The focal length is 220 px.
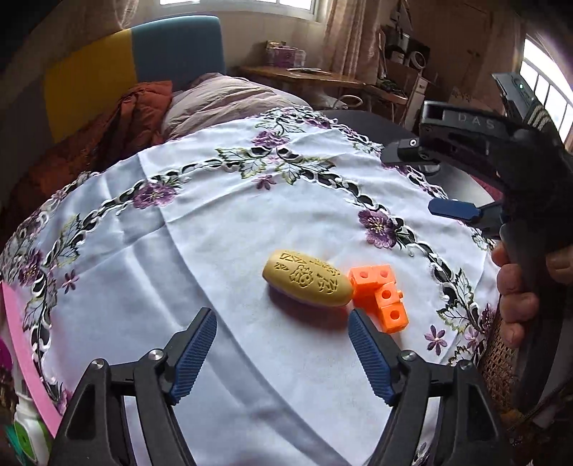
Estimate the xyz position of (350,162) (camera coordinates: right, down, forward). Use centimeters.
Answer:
(11.4, -14.5, 33.1)

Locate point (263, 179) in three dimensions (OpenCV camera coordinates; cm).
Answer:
(-2.4, -9.1, 27.3)

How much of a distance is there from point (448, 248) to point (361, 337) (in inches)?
9.47

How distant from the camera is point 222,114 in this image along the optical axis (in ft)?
1.474

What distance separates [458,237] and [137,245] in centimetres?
42.3

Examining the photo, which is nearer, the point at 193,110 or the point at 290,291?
the point at 290,291

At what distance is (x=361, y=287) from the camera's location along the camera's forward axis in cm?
17.5

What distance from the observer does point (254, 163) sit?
0.985 ft

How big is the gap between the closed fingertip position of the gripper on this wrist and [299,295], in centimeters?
3.8

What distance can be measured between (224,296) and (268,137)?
0.297m

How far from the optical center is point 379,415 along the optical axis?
0.402 ft

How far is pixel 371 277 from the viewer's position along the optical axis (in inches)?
7.01

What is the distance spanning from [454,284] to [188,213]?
1.062ft

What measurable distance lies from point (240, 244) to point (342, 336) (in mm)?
127

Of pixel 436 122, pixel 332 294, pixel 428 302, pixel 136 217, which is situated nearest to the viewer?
pixel 436 122

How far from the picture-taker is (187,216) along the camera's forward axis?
22.9cm

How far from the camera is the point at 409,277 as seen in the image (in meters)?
0.205

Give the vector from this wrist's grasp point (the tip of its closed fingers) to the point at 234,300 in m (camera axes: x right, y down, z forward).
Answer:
(-0.039, 0.007, 0.046)

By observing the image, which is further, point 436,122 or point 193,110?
point 193,110

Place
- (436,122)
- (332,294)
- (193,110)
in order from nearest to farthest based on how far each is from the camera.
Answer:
1. (436,122)
2. (332,294)
3. (193,110)

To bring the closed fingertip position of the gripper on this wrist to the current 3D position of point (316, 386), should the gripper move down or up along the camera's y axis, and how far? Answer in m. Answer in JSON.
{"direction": "down", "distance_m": 0.065}

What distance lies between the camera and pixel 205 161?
29.7 centimetres

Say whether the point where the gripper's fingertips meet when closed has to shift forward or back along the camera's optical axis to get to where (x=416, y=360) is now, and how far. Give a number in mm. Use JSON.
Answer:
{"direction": "back", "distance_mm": 66}

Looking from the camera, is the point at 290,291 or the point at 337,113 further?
the point at 337,113

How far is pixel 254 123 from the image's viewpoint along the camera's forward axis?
388 mm

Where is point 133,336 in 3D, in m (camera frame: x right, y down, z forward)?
(-0.124, 0.072, 0.143)

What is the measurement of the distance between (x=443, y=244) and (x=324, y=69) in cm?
154.1
